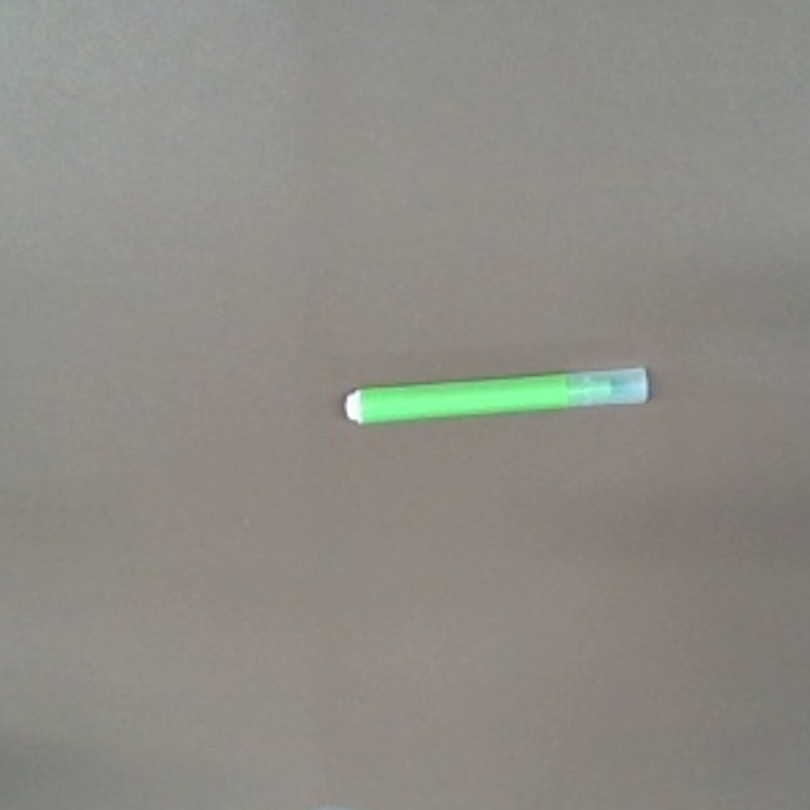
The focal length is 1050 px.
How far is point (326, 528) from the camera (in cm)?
49.8
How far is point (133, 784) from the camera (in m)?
0.562
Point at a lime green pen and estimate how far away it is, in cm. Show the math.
Position in the image: (493, 394)
Edge pixels: (345, 407), (651, 385)
Size in pixels = sqrt((651 - 345)^2 + (407 - 385)^2) = 307 px
True size: about 13.7 cm
Depth = focal length * true size / size in pixels = 1050 * 13.7 / 307 = 46.9 cm
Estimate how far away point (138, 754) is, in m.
0.554
